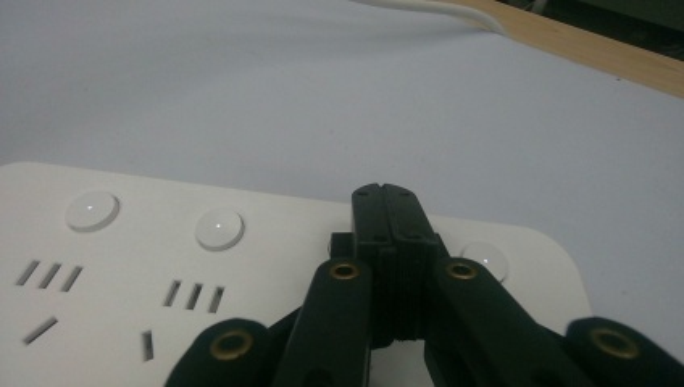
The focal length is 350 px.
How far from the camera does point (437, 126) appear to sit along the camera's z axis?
0.19 metres

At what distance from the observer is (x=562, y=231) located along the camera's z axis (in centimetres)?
15.5

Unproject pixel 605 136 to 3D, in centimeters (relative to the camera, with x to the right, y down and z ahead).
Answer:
(14.8, -3.2, 19.5)

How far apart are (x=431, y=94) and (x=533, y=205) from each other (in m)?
0.09

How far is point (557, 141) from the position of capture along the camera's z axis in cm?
19.1

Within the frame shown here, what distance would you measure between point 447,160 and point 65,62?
22.9 cm

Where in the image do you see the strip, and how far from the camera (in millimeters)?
(162, 266), 103 millimeters

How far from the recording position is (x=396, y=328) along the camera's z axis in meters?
0.08

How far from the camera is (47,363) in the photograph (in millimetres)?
86

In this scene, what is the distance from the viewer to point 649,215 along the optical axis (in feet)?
0.54

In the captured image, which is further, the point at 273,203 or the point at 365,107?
the point at 365,107

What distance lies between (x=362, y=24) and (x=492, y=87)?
0.10 m

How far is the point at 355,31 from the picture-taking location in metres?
0.25

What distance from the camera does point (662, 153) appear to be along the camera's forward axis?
190mm

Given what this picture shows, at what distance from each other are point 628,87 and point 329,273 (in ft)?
0.85

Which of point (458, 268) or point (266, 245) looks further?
point (266, 245)

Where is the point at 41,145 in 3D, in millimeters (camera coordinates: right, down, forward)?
(-144, -23, 167)

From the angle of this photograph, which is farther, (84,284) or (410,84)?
(410,84)
